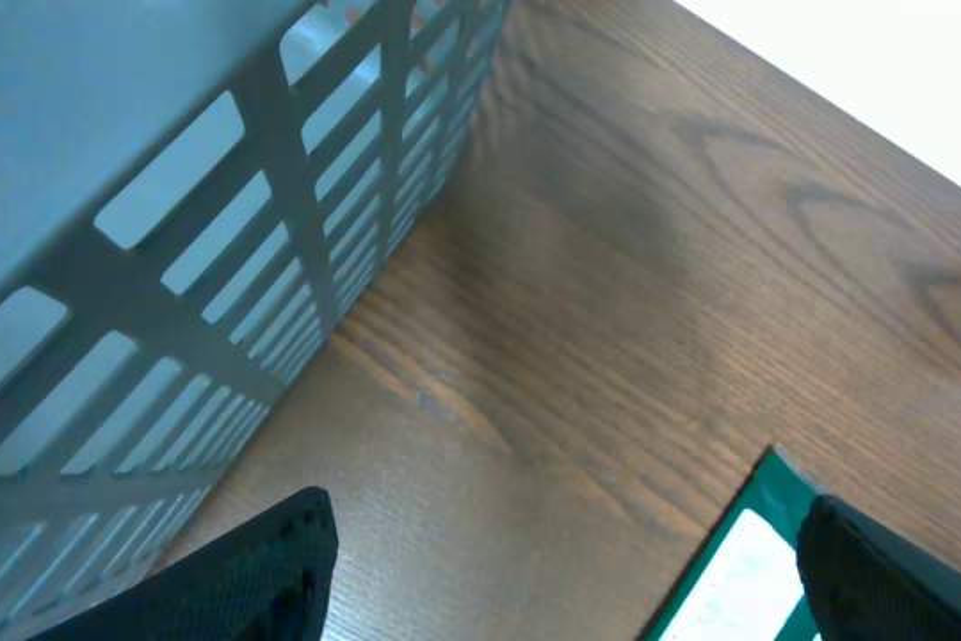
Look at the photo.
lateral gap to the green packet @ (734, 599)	Right 9.5 centimetres.
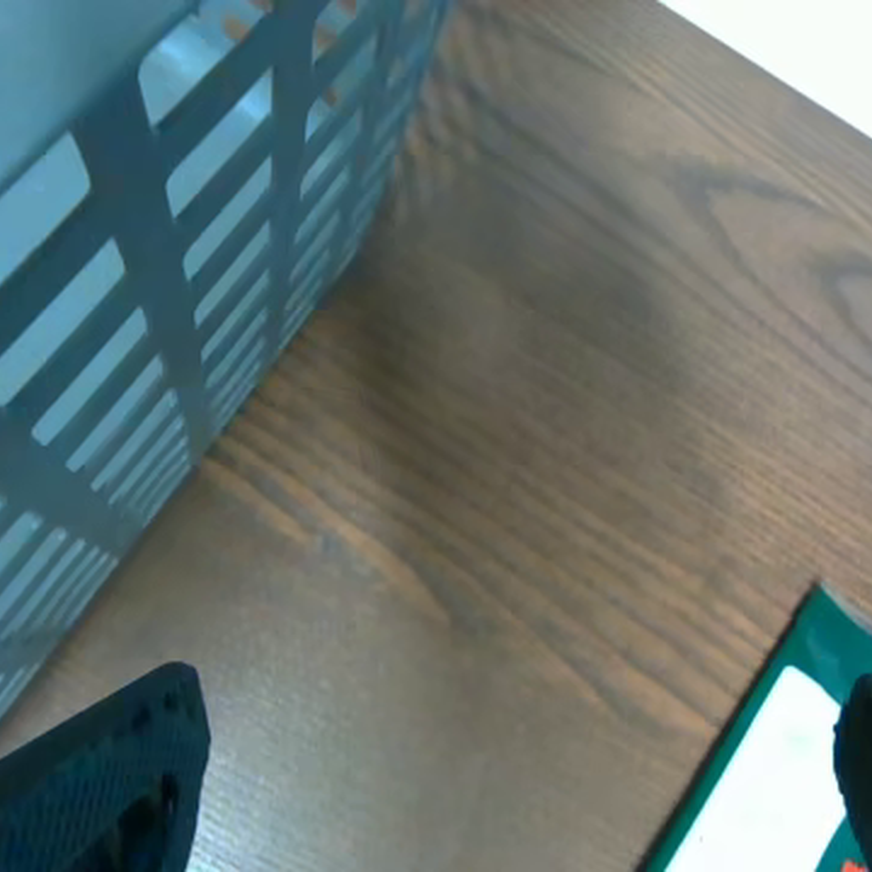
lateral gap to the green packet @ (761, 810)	Right 10.2 centimetres.
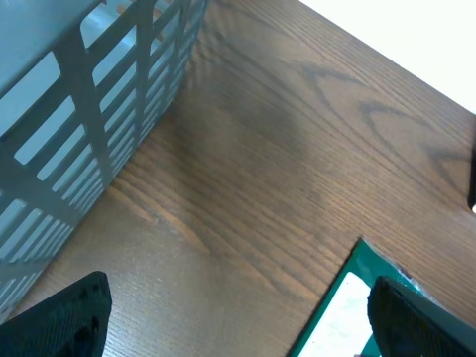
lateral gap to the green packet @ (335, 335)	Right 9.9 centimetres.
